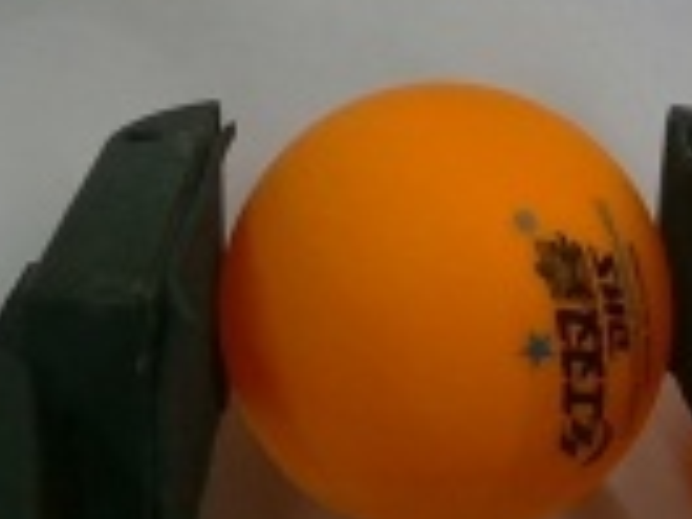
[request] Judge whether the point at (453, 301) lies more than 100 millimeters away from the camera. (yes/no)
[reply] no
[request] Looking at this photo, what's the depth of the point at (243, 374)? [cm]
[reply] 8.6 centimeters
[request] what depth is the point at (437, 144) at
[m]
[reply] 0.080 meters
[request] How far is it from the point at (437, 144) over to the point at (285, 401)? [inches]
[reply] 0.8 inches
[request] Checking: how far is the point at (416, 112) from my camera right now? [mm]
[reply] 84 millimeters
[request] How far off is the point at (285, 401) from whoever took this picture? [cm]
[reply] 8.1 centimeters
